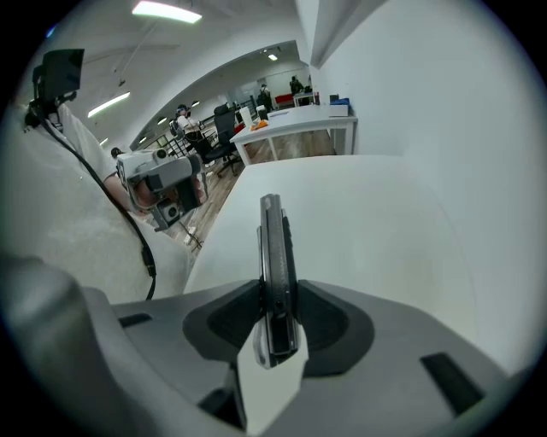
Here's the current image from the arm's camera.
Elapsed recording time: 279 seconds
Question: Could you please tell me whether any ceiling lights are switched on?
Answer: Yes, they are.

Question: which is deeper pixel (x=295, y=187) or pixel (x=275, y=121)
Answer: pixel (x=275, y=121)

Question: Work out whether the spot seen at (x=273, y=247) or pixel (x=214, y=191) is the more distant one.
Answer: pixel (x=214, y=191)

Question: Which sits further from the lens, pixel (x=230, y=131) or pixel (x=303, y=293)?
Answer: pixel (x=230, y=131)

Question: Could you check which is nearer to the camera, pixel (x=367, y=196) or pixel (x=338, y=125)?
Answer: pixel (x=367, y=196)

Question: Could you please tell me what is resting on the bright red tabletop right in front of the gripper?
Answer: The tabletop in front of the gripper is actually white, not red, and its surface looks mostly clear.

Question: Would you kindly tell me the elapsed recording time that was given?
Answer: The elapsed recording time given is 279 seconds.

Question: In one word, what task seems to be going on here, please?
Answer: Gripping

